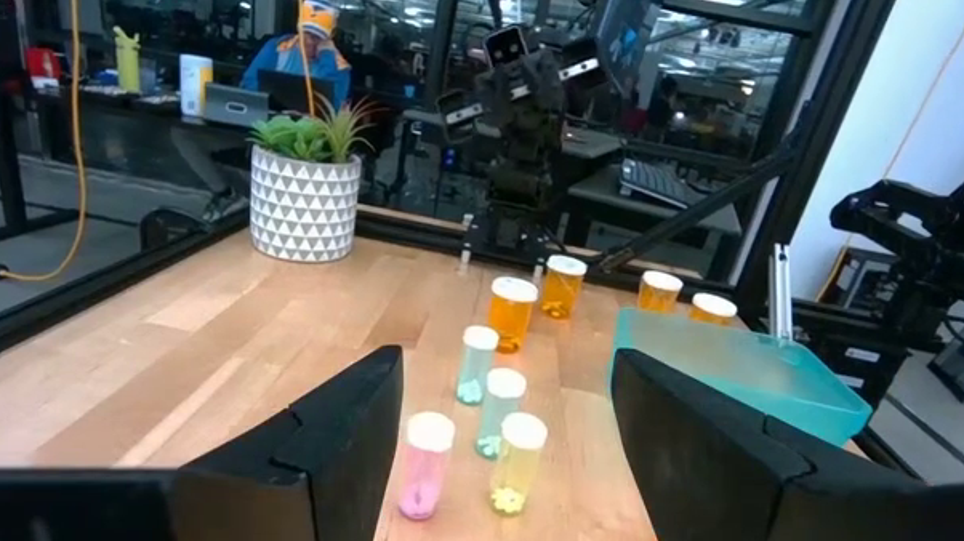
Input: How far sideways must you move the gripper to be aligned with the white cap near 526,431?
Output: Right by 26 millimeters.
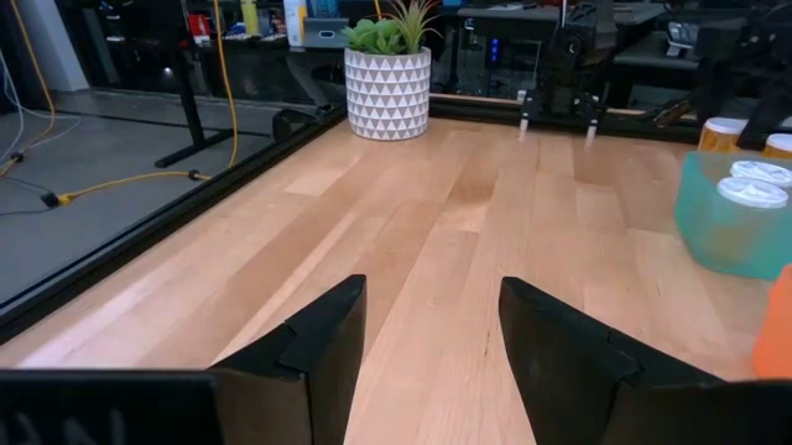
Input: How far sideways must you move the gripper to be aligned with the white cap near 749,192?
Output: Right by 273 millimeters.
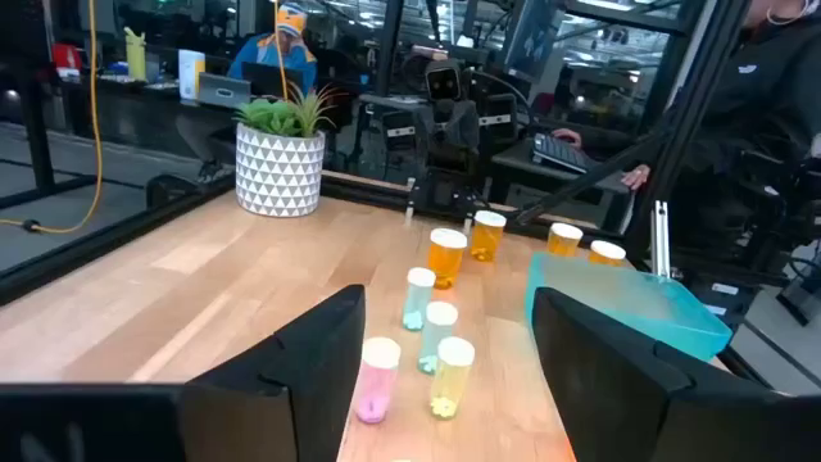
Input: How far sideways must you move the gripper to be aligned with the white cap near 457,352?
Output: Right by 22 millimeters.
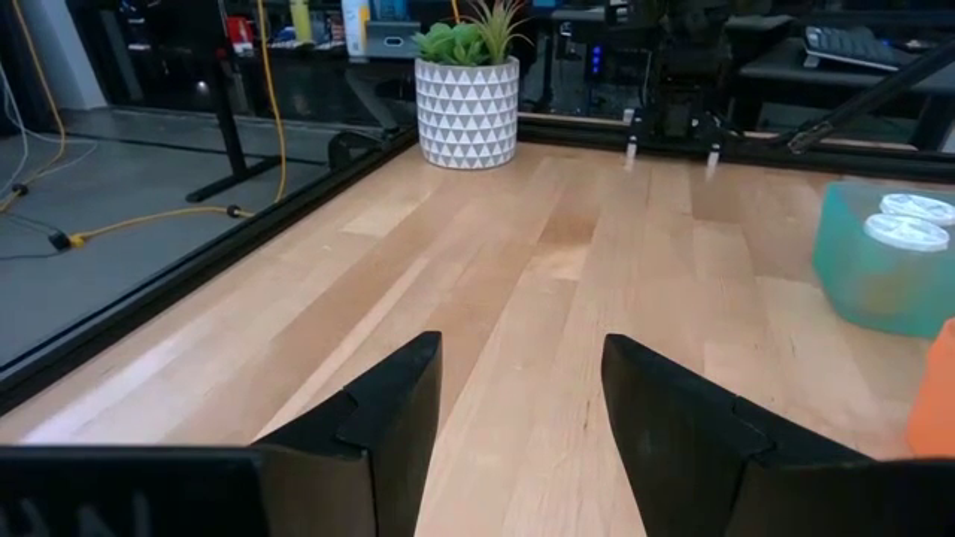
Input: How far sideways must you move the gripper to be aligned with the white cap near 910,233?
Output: Right by 277 millimeters.
